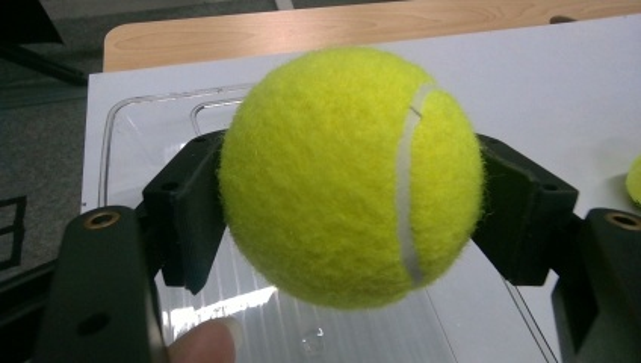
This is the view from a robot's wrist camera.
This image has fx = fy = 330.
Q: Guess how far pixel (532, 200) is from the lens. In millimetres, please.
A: 78
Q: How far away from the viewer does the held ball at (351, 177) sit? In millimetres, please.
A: 67
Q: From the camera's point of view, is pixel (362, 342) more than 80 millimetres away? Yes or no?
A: Yes
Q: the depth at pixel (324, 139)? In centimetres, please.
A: 6.8
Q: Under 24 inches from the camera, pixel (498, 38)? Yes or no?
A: Yes
